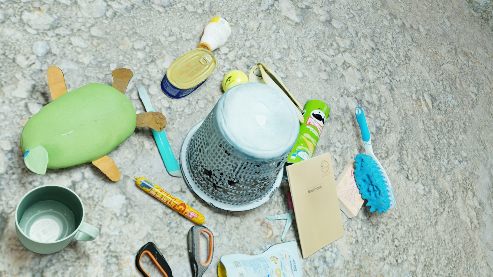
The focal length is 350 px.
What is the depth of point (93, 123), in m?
0.578
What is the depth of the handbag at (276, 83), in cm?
88.1
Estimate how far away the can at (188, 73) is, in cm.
80.3
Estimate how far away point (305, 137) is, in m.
0.849
